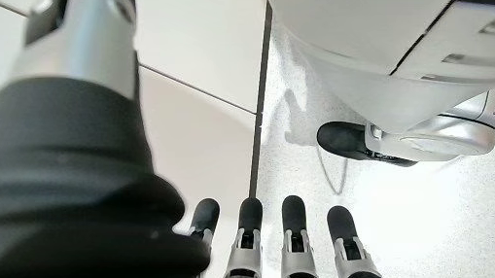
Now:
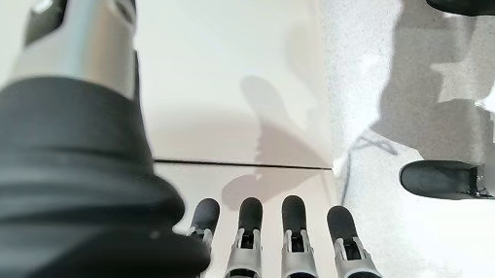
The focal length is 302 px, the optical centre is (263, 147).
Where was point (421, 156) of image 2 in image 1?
[337, 118]
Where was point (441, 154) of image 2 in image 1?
[354, 118]
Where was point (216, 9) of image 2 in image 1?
out of view
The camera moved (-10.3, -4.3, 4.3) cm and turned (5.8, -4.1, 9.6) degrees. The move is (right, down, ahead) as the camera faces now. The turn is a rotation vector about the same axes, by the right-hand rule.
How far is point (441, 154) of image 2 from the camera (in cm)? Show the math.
Same point in image 1: (354, 118)
Lens distortion: too large to triangulate
Depth ≈ 56.1 cm
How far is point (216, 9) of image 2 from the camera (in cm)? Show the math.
Same point in image 1: out of view, so can't triangulate
Depth ≈ 22.1 cm
